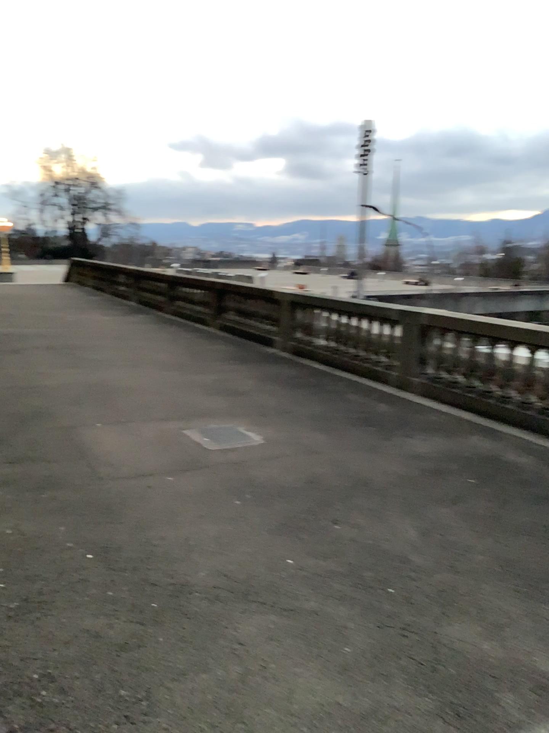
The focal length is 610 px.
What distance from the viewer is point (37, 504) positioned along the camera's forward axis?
3941 millimetres

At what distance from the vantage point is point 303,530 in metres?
3.78

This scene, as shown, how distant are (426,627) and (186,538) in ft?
4.72

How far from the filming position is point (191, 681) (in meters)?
2.41

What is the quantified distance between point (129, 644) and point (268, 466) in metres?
2.34

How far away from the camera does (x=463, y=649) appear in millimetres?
2715

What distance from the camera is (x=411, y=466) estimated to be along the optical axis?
498cm

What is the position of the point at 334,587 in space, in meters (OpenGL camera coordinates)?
(0.32, -1.18, -3.15)

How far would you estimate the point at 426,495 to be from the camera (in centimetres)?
442

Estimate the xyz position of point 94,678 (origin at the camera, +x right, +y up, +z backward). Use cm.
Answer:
(-70, -126, -240)

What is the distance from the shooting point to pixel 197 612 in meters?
2.86

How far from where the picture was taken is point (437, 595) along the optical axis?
123 inches

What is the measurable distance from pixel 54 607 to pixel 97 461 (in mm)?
1979

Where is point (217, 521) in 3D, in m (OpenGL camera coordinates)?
(-0.35, -1.02, -3.83)

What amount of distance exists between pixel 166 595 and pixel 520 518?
2496mm

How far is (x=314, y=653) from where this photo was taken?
2.63m
